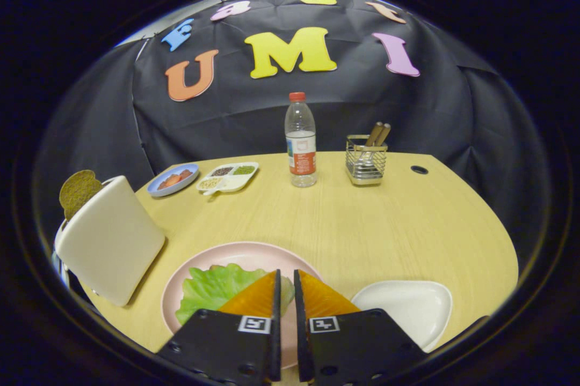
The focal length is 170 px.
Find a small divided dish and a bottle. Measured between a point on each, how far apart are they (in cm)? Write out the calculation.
Small divided dish: at (220, 180), depth ~ 44.4 cm
Bottle: at (299, 122), depth ~ 30.7 cm
Difference in the image plane ~ 24.0 cm
Depth difference = 44.4 - 30.7 = 13.7 cm
Total distance = sqrt(difference in the image plane**2 + depth difference**2) = sqrt(24.0**2 + 13.7**2) = 27.6 cm
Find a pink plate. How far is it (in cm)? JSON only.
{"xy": [254, 255], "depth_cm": 22.1}
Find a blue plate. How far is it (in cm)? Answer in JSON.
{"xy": [189, 166], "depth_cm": 55.5}
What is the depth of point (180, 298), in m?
0.15
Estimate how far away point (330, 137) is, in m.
0.66
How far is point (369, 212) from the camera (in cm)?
29.2
